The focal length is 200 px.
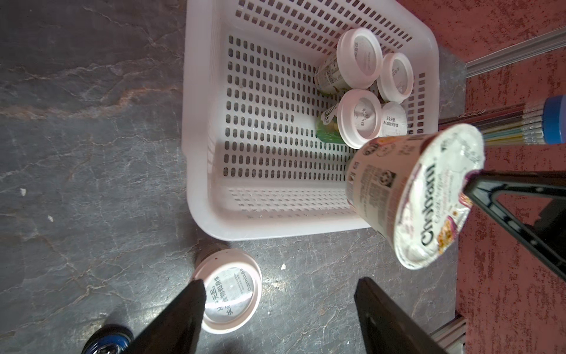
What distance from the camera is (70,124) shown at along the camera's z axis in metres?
0.189

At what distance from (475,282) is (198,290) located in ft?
2.748

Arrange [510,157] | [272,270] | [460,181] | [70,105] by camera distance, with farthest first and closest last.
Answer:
[510,157], [272,270], [70,105], [460,181]

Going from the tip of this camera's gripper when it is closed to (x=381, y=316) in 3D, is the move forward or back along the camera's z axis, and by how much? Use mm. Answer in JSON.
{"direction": "back", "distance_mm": 22}

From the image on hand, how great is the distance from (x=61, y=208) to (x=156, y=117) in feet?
0.388

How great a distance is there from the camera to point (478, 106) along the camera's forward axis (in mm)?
611

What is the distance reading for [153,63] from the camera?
8.67 inches

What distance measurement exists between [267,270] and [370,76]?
0.292 m

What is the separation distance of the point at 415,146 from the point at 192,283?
140mm

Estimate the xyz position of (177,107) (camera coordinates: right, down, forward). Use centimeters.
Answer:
(-12.1, -7.4, 23.2)

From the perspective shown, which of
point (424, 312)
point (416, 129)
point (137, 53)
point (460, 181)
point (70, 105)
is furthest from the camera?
point (424, 312)

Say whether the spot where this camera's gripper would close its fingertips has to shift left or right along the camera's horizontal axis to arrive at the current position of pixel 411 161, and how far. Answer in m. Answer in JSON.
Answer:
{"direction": "right", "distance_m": 0.076}

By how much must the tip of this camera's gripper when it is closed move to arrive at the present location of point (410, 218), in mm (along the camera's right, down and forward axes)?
(79, -26, 26)

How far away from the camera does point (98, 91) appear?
198mm

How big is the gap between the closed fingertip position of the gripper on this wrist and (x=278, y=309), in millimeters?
249

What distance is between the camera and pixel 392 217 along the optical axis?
11.9 cm

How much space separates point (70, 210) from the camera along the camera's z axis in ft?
0.624

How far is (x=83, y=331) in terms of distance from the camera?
0.196m

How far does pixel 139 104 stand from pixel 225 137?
0.313 feet

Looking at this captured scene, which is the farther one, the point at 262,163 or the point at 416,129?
the point at 416,129

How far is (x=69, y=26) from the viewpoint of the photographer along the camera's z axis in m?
0.188

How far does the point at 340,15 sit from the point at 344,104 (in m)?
0.108

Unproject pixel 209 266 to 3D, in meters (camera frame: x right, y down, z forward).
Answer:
(-0.066, 0.078, 0.184)

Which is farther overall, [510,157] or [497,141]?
[510,157]

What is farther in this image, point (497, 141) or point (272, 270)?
point (497, 141)

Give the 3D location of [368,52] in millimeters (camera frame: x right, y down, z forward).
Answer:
(121, -160, 275)

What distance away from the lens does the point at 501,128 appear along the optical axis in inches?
12.93
